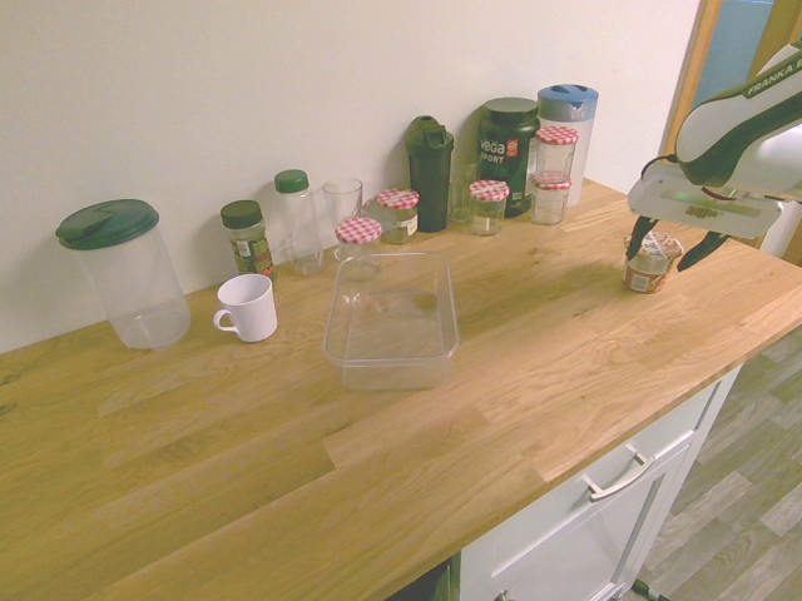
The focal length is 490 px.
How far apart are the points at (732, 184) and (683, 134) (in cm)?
7.6
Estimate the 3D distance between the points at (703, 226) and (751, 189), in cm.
18.6
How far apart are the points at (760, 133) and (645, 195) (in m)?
0.23
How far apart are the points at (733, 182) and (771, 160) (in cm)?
3.7
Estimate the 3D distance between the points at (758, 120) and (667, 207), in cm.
25.2
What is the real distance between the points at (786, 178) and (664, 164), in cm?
17.2
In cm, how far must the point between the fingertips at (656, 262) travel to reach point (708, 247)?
7.8
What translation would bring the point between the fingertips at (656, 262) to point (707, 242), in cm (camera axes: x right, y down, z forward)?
4.6, -2.6, -6.2
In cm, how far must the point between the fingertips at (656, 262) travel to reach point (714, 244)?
8.7
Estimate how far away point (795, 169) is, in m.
0.51
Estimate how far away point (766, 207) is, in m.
0.68
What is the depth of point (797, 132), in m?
0.50
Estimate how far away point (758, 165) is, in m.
0.51
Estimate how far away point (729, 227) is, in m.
0.71
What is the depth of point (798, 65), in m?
0.43
